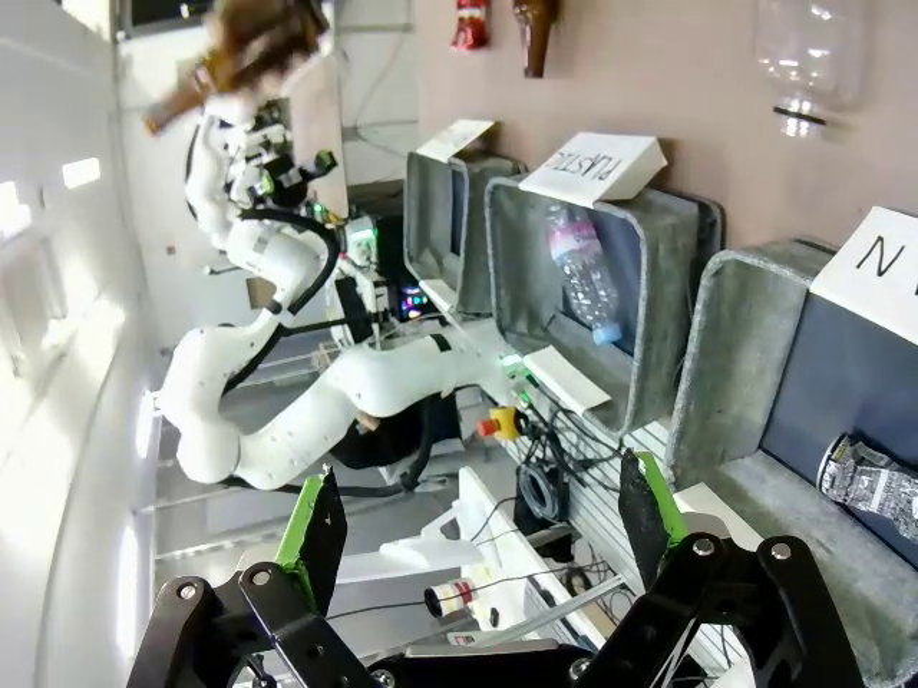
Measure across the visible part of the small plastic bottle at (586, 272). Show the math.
True size ≈ 5.2 cm
Edge pixels: (564, 281), (605, 265)
Size in the image = √((605 − 564)² + (281 − 265)²) = 44 px
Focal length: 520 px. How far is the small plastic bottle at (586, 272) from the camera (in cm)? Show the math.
Depth = focal length × true size ÷ size in the image = 520 × 5.2 ÷ 44 = 61.5 cm
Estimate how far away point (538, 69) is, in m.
0.573
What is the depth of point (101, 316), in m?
3.642
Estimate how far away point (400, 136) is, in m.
2.757
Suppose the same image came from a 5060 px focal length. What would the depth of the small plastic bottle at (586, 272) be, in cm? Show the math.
Depth = focal length × true size ÷ size in the image = 5060 × 5.2 ÷ 44 = 598.0 cm
